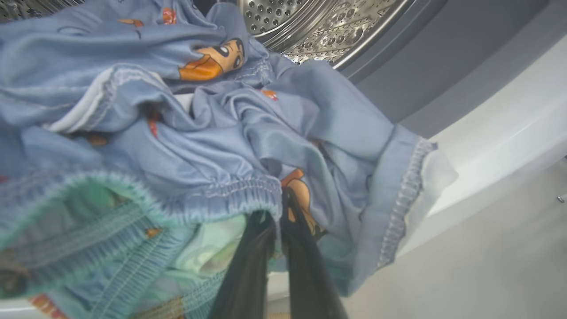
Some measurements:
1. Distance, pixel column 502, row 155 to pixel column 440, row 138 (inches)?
2.3in or so.
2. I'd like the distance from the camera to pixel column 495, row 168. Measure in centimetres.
Estimated at 13.8cm.
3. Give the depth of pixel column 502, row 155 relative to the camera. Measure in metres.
Close to 0.134m.
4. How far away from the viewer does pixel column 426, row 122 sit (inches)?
Roughly 3.8in.
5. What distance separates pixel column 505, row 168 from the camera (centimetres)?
13.7cm.
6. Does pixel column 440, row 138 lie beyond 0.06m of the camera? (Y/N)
Y.
